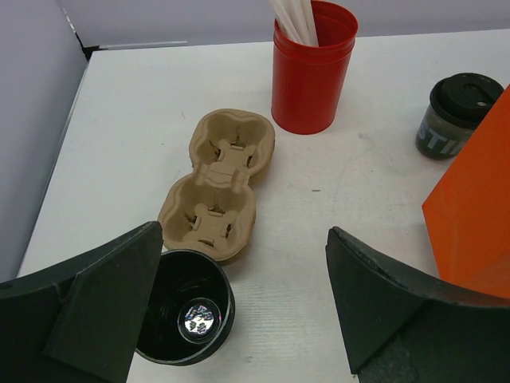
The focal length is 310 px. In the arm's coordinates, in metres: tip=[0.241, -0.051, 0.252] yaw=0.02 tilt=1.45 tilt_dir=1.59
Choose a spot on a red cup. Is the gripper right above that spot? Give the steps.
Red cup: at (308, 73)
Spot straight below the gripper: (254, 324)
Error right in the picture ≈ 0.069 m
Error up in the picture ≈ 0.281 m
Picture right, in the arm's axes = (cos(yaw), sin(yaw)) = (cos(0.02), sin(0.02)) = (1.000, 0.020)
Picture up, in the arm's axes = (-sin(yaw), cos(yaw)) = (-0.020, 1.000)
Move = error right * picture right + error up * picture up = 0.069 * (1.000, 0.020) + 0.281 * (-0.020, 1.000) = (0.063, 0.282) m
New position = tip + move = (0.241, -0.051) + (0.063, 0.282) = (0.304, 0.231) m
Length of the move = sqrt(0.063^2 + 0.282^2) = 0.289 m
Lined up (within 0.02 m)? 0.289 >= 0.02, so no
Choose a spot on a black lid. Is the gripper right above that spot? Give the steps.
Black lid: at (463, 97)
Spot straight below the gripper: (254, 324)
Error right in the picture ≈ 0.256 m
Error up in the picture ≈ 0.242 m
Picture right, in the arm's axes = (cos(yaw), sin(yaw)) = (cos(0.02), sin(0.02)) = (1.000, 0.020)
Picture up, in the arm's axes = (-sin(yaw), cos(yaw)) = (-0.020, 1.000)
Move = error right * picture right + error up * picture up = 0.256 * (1.000, 0.020) + 0.242 * (-0.020, 1.000) = (0.251, 0.247) m
New position = tip + move = (0.241, -0.051) + (0.251, 0.247) = (0.492, 0.196) m
Length of the move = sqrt(0.251^2 + 0.247^2) = 0.352 m
Lined up (within 0.02 m)? 0.352 >= 0.02, so no
